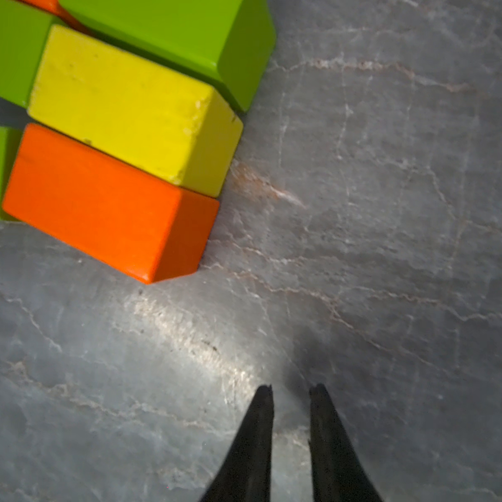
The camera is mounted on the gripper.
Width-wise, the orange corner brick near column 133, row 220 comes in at 2.9 centimetres.
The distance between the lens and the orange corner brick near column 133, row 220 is 8.7 centimetres.
